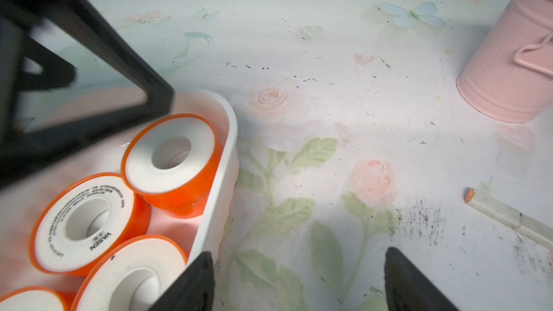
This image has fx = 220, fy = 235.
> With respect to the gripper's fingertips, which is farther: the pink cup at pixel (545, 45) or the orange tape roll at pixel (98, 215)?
pink cup
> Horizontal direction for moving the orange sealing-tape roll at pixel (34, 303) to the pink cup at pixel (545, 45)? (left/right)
right
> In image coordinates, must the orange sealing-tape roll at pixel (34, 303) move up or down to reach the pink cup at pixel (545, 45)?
up
